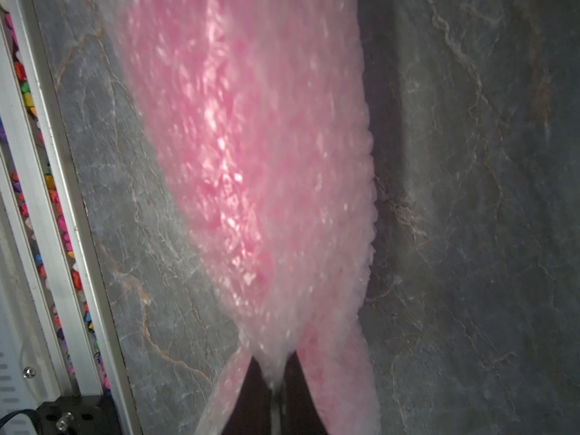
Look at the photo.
camera range to point (411, 74): 14.5 centimeters
camera range to point (416, 273): 16.9 centimeters
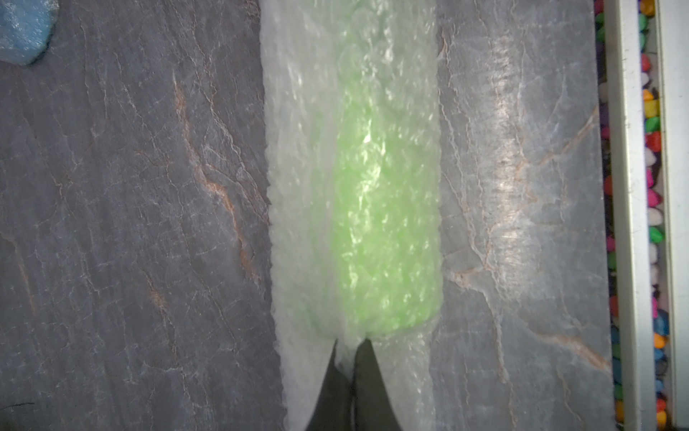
camera range to point (571, 179): 14.4 centimeters
camera range to point (475, 288): 15.9 centimeters
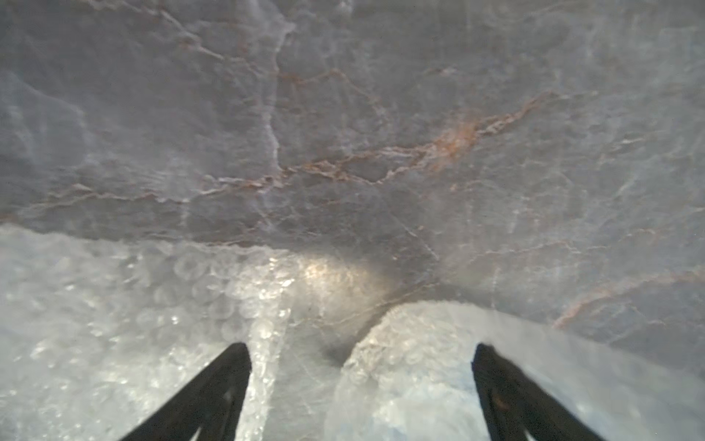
camera range to point (592, 291): 12.5 centimeters
camera range to point (513, 33): 7.7 centimeters
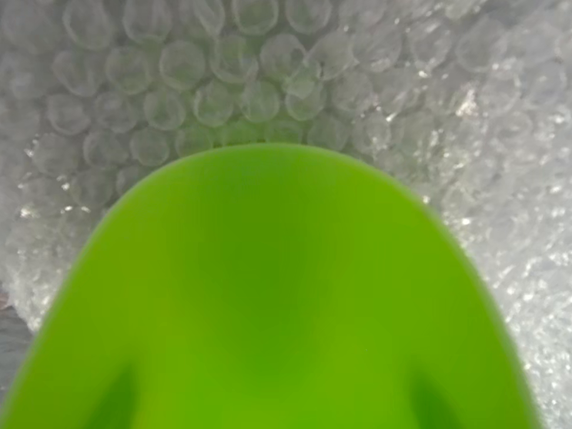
camera range to point (457, 195): 10.8 centimeters
camera range to point (414, 146): 9.7 centimeters
